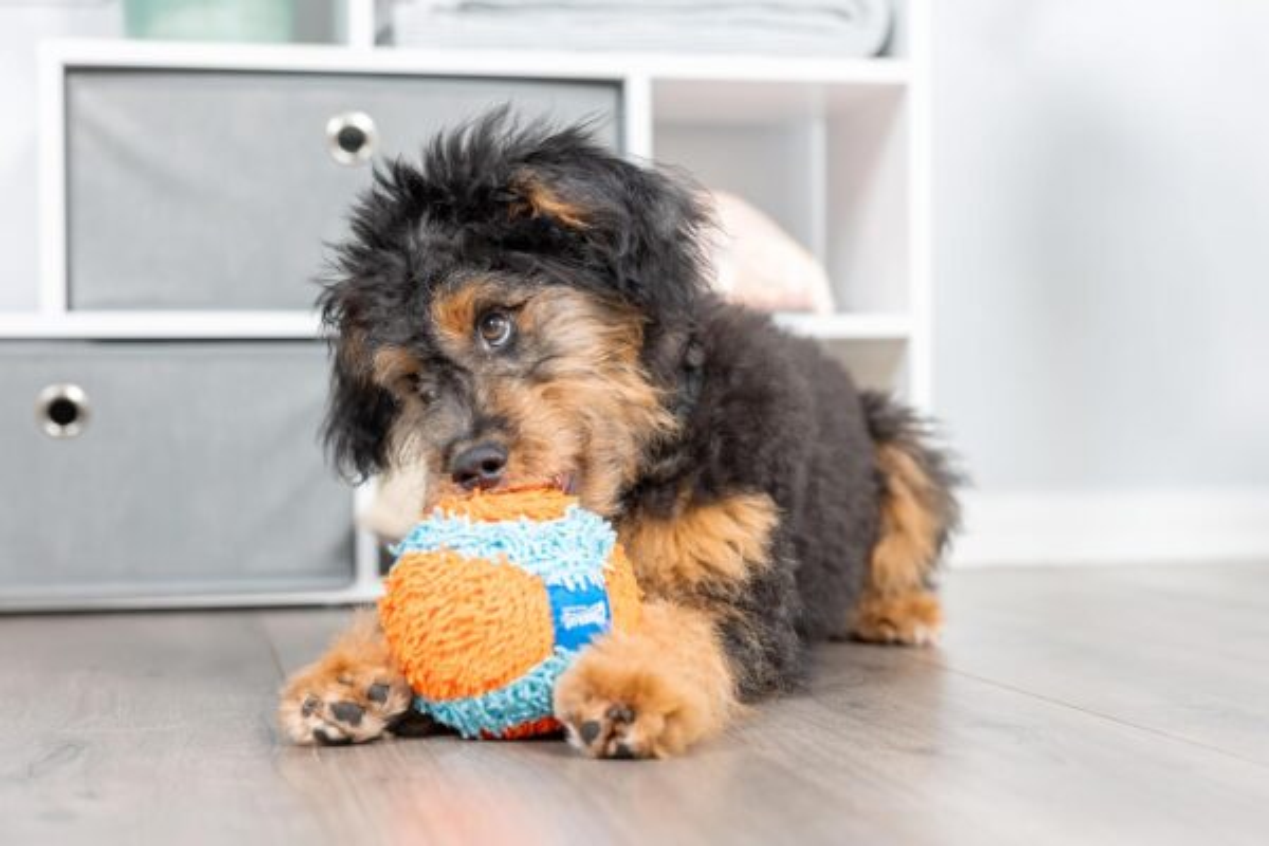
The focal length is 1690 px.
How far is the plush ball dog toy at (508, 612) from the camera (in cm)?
176.6
